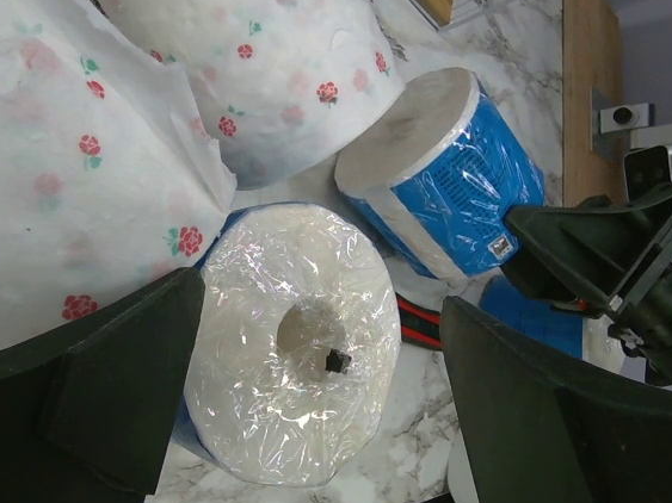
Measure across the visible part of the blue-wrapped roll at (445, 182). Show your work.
True span ≈ 10.4 cm
Opposite edges: (386, 238), (507, 124)
Apparent span = √((507 − 386)² + (238 − 124)²) = 166 px
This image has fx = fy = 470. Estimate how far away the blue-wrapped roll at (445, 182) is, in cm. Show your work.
Depth = focal length × true span ÷ apparent span = 470 × 10.4 ÷ 166 = 29.4 cm
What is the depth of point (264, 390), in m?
0.165
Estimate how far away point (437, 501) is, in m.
0.418
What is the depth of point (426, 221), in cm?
28.6
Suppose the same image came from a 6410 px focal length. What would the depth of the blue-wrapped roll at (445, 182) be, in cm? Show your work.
Depth = focal length × true span ÷ apparent span = 6410 × 10.4 ÷ 166 = 401.6 cm
